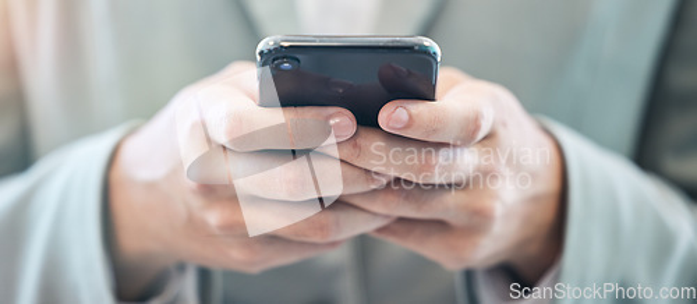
At what distance from the camera does the black smartphone at (346, 71) appear? -> The depth is 0.261 m.
